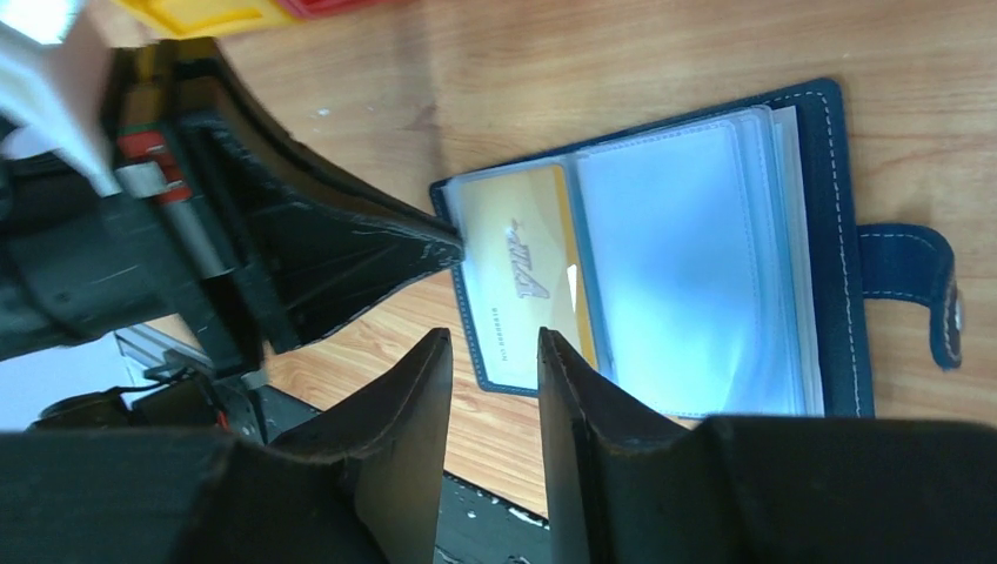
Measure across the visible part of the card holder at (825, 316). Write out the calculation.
True span ≈ 17.0 cm
Opposite edges: (470, 345), (918, 228)
Apparent span = √((918 - 470)² + (345 - 228)²) = 463 px
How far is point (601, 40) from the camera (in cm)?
16.6
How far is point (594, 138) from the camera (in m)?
0.18
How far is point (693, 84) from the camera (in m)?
0.15
